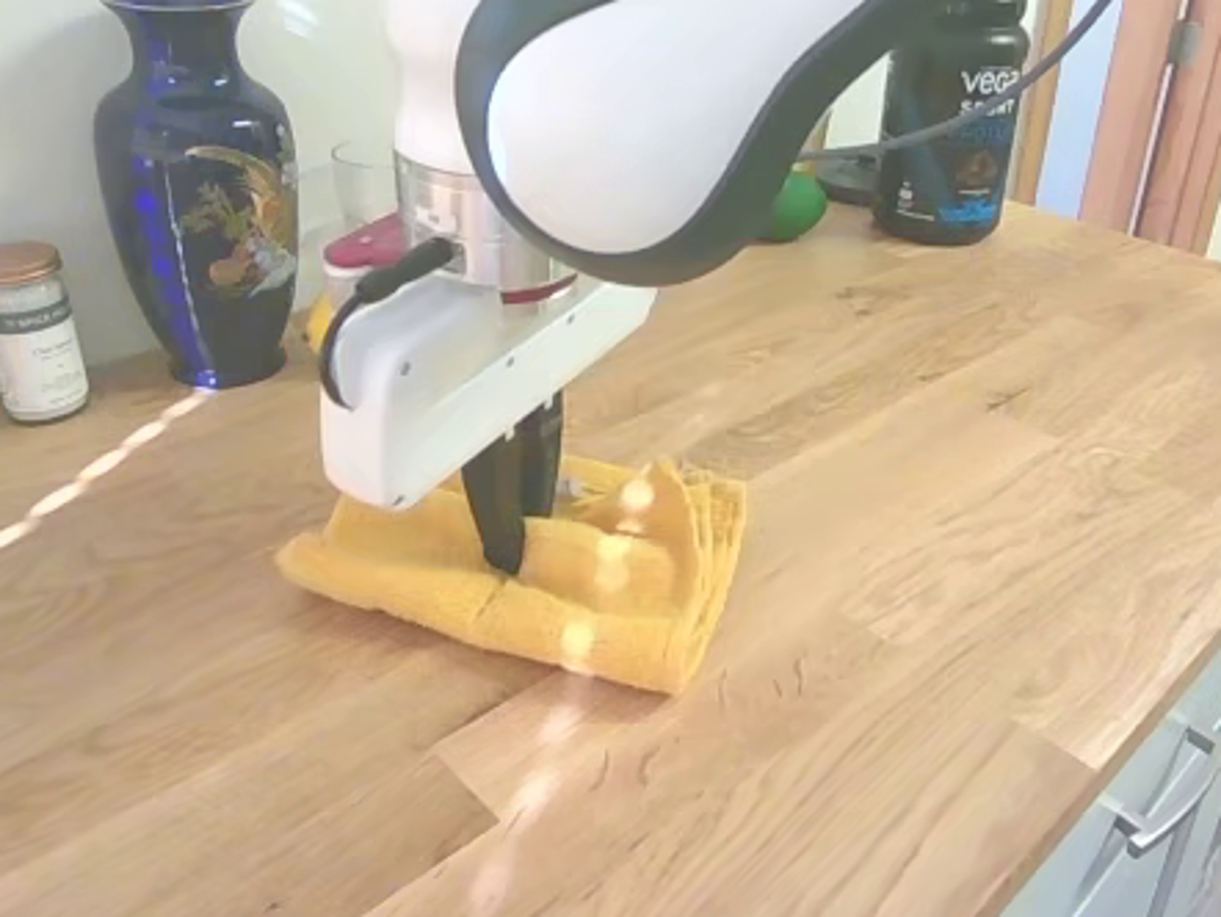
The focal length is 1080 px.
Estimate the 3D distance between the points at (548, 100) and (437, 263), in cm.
14.9
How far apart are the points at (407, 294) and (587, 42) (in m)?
0.164
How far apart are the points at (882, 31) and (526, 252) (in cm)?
19.3
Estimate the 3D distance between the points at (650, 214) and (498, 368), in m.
0.180
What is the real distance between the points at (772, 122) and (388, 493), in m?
0.223
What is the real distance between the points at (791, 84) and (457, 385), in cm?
21.3
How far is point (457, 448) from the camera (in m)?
0.444
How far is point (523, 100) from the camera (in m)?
0.291
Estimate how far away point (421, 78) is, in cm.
39.8
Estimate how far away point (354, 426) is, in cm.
40.8
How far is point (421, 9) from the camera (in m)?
0.382
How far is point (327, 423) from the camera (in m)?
0.416
